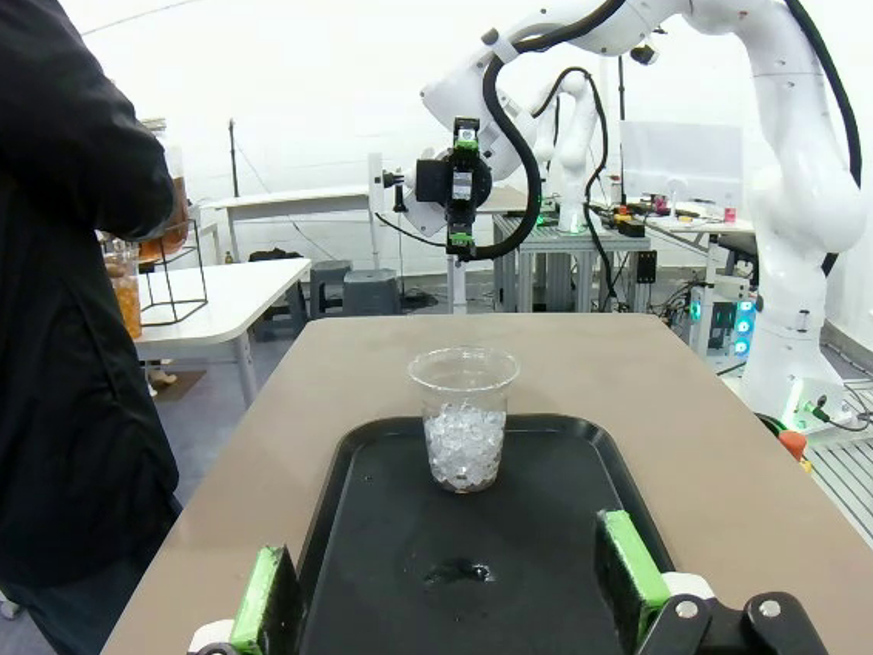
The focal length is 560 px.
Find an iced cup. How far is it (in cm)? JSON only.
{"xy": [461, 418], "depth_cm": 43.0}
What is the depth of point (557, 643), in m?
0.321
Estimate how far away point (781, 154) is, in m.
0.614
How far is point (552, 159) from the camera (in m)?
2.521
